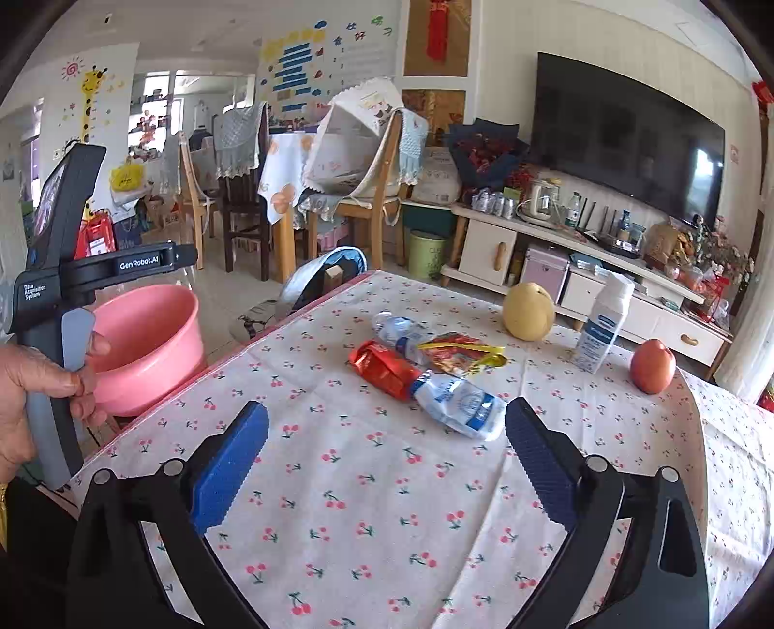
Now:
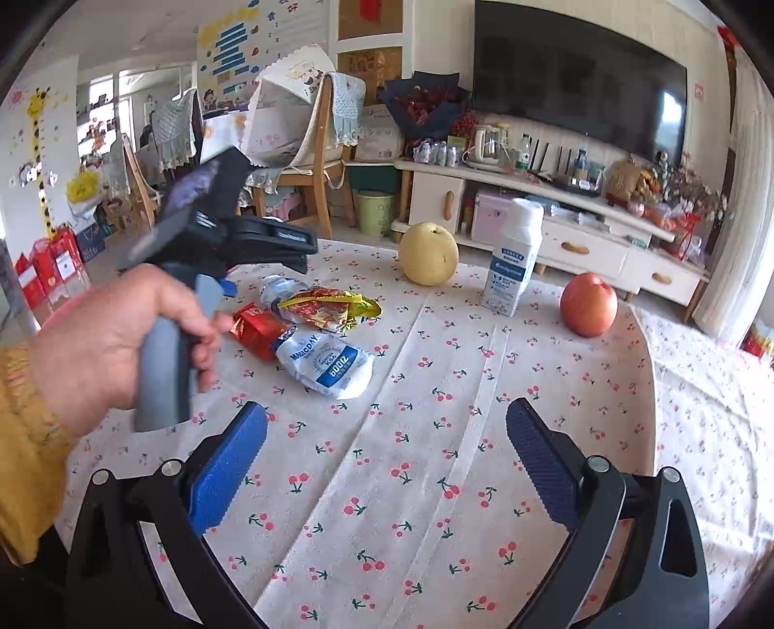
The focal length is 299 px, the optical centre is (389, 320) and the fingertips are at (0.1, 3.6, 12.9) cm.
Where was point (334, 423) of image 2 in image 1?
[478, 463]
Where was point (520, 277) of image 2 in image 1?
[608, 341]
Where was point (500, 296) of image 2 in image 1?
[589, 355]
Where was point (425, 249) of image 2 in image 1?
[532, 308]
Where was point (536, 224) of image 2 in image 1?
[630, 298]
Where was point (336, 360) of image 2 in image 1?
[480, 405]
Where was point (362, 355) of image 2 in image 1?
[499, 402]
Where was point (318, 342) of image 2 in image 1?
[456, 386]
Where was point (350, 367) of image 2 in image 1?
[492, 413]
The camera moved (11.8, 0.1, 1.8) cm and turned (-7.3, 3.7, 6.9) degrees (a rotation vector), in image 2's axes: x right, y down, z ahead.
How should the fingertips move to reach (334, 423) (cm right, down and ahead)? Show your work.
Same point in image 1: (478, 463)
Lens distortion: too large to triangulate
Depth by eye: about 22.7 cm
Right of the camera: about -4.4 cm
Down from the camera: about 8.2 cm
Offset = (right, down, depth) - fingertips = (-4.4, 8.2, 22.7) - (0.1, 3.6, 12.9) = (-4.5, 4.6, 9.8) cm
Between the fingers? no
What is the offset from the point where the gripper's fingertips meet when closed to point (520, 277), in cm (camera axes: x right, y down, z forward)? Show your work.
Same point in image 1: (608, 341)
Lens distortion: too large to triangulate
Depth by eye: about 31.0 cm
Right of the camera: about 14.8 cm
Down from the camera: about -4.8 cm
Offset = (right, down, depth) - fingertips = (14.8, -4.8, 31.0) - (0.1, 3.6, 12.9) = (14.7, -8.4, 18.1) cm
Between the fingers? no
